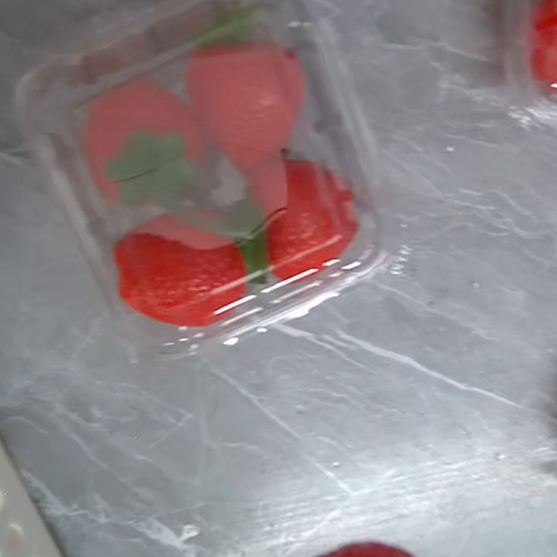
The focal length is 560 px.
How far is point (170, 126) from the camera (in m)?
0.177
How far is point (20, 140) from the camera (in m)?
0.210
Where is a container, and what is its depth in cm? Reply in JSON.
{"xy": [192, 126], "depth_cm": 17.8}
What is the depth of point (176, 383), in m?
0.224
